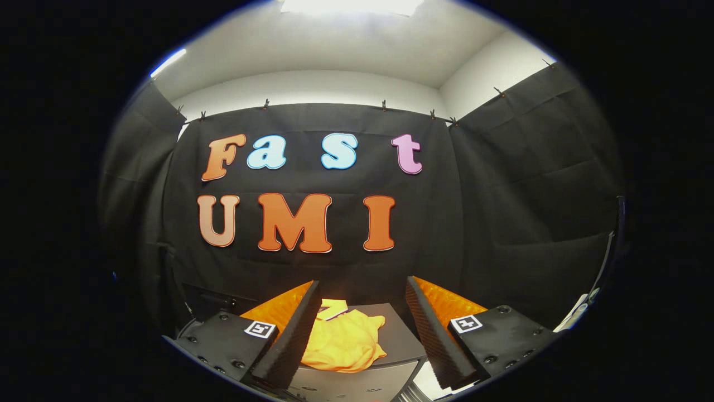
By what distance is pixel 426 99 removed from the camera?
1.782m

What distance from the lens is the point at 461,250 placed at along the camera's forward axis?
977mm

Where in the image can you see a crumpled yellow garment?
(345, 340)

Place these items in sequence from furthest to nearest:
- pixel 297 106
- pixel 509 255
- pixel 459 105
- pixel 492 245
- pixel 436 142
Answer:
1. pixel 459 105
2. pixel 436 142
3. pixel 297 106
4. pixel 492 245
5. pixel 509 255

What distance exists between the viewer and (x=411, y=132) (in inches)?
41.23

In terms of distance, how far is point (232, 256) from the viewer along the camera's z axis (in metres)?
0.720

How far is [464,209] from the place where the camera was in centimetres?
100.4

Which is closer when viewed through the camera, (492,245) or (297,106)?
(492,245)

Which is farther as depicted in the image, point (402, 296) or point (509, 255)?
point (402, 296)

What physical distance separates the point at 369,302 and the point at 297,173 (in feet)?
2.848

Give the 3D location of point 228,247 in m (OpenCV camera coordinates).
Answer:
(-0.701, 0.266, 0.723)

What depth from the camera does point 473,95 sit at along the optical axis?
127.3 centimetres

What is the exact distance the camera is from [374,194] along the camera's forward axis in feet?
3.028

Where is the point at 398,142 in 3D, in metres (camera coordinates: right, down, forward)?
(0.217, -0.416, 1.001)

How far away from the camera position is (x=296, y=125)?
2.943ft

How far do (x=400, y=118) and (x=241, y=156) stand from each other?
40.27 inches

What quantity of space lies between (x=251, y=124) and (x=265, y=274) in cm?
99.3

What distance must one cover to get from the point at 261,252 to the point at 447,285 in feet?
3.596
